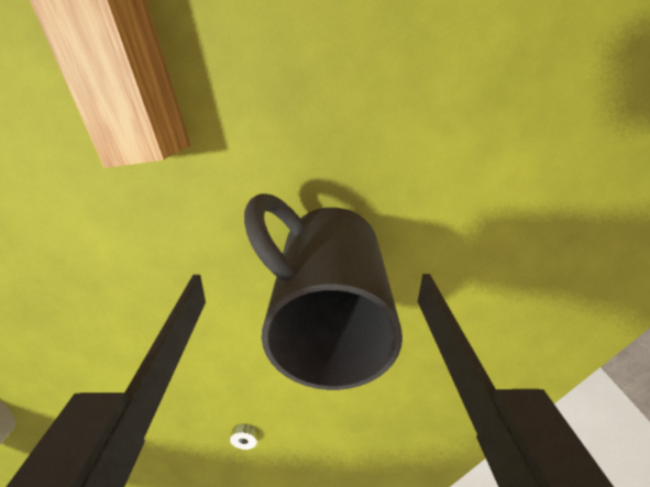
[request] please estimate depth for pixel (215, 96)
A. 19 cm
B. 35 cm
[reply] A
[request] Would you say the block @ (113, 70) or pixel (619, 123) is farther from the camera?
A. pixel (619, 123)
B. the block @ (113, 70)
[reply] A
[request] Please report the distance between the lens and the gear @ (244, 436).
A. 12 cm
B. 8 cm
C. 20 cm
D. 32 cm
[reply] D
[request] What distance is the mug @ (325, 321) from the camera at?
A. 21 cm
B. 5 cm
C. 2 cm
D. 10 cm
[reply] A
